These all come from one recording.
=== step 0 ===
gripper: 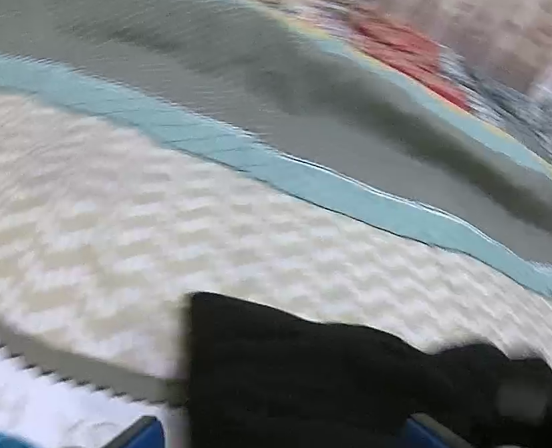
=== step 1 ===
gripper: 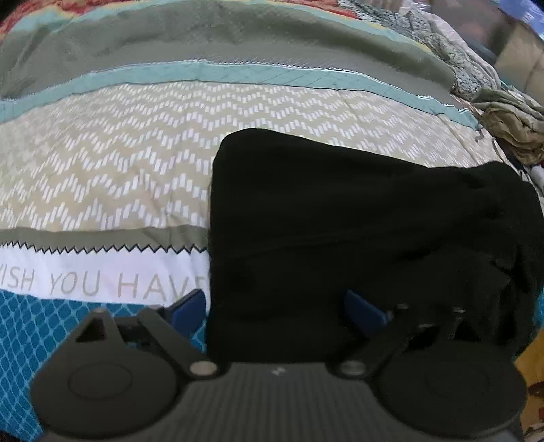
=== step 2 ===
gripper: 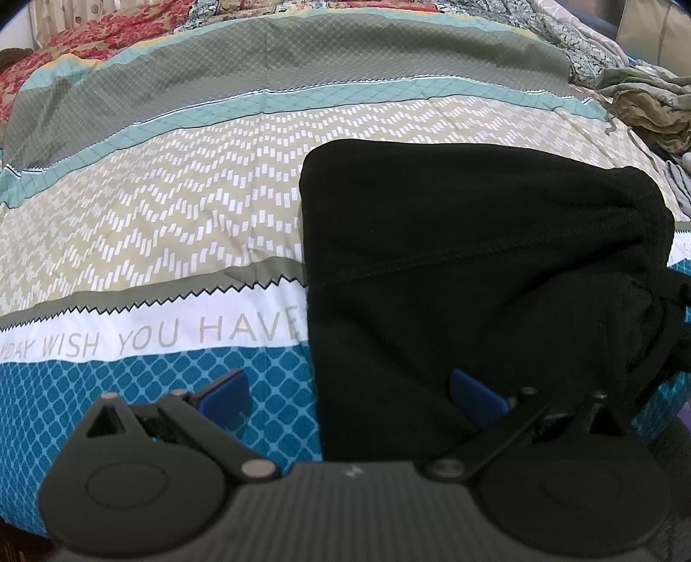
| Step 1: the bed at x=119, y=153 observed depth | 0.204 m |
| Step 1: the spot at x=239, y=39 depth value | 0.407 m |
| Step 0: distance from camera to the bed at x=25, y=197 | 0.298 m |
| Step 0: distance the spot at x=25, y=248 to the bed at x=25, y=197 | 0.050 m |
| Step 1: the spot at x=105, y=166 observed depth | 0.192 m |
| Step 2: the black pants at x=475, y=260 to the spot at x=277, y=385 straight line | 0.119 m |
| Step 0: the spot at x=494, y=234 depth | 0.662 m |
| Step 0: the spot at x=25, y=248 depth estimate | 0.264 m |
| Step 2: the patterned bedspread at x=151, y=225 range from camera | 0.227 m |
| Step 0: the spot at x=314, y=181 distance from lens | 0.530 m |
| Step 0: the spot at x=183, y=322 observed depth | 0.281 m |
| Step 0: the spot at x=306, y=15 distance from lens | 0.820 m |
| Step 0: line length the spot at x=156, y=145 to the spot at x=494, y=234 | 0.479 m |
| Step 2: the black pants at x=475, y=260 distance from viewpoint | 0.152 m |
